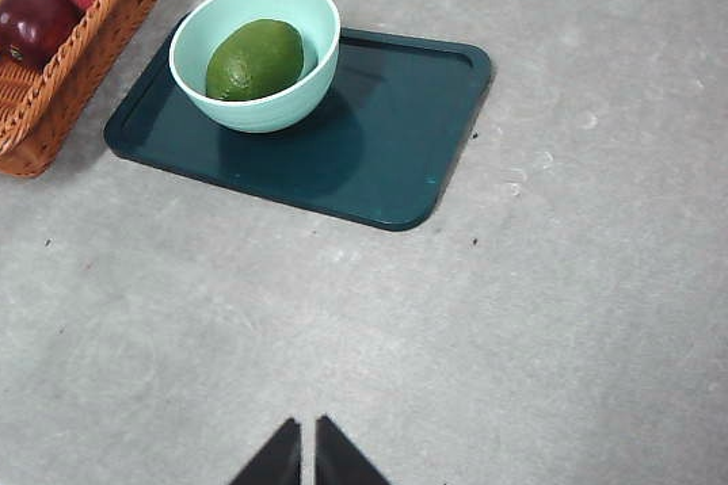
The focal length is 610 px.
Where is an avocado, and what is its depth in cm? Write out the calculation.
Pixel: (255, 58)
Opposite edges: (210, 60), (302, 60)
Size in the image = 302 − 210 = 92 px
True size ≈ 6.4 cm
Depth = focal length × true size ÷ size in the image = 610 × 6.4 ÷ 92 = 42.4 cm
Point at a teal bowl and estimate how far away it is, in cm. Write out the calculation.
Pixel: (311, 25)
Opposite edges: (170, 56), (338, 56)
Size in the image = 338 − 170 = 168 px
True size ≈ 11.3 cm
Depth = focal length × true size ÷ size in the image = 610 × 11.3 ÷ 168 = 41.0 cm
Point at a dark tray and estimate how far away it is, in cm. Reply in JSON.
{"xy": [403, 130], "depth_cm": 42.6}
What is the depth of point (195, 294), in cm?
40.1
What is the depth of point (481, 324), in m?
0.354
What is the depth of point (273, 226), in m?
0.415
